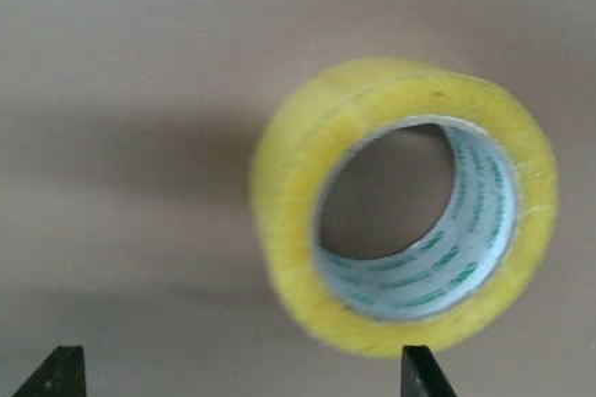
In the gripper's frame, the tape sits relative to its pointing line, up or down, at 0.003 meters up.
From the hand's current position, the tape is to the right.
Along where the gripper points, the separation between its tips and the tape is 0.048 meters.
